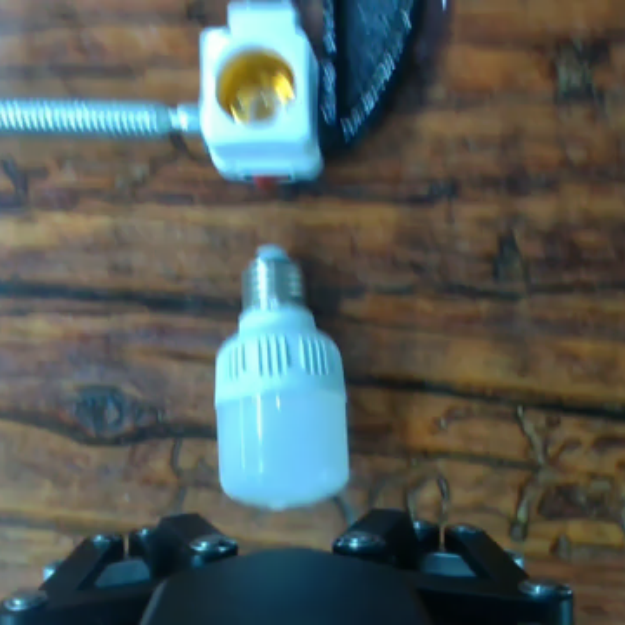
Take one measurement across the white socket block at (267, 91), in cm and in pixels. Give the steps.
Real span ≈ 4.2 cm
Edges: (202, 91), (316, 91)
Apparent span = 316 - 202 = 114 px
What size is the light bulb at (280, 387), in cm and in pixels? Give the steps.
Real span ≈ 10.0 cm
Edges: (276, 246), (284, 507)
Apparent span = sqrt((284 - 276)^2 + (507 - 246)^2) = 261 px
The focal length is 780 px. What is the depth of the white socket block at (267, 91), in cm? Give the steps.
Distance = focal length * real span / apparent span = 780 * 4.2 / 114 = 28.7 cm
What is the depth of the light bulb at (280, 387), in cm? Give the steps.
Distance = focal length * real span / apparent span = 780 * 10.0 / 261 = 29.9 cm
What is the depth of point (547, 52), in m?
0.32
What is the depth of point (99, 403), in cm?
33.4
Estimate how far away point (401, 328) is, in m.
0.32
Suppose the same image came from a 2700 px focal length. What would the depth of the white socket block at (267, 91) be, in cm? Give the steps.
Distance = focal length * real span / apparent span = 2700 * 4.2 / 114 = 99.5 cm
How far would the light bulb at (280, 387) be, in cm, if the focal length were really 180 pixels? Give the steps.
Distance = focal length * real span / apparent span = 180 * 10.0 / 261 = 6.9 cm
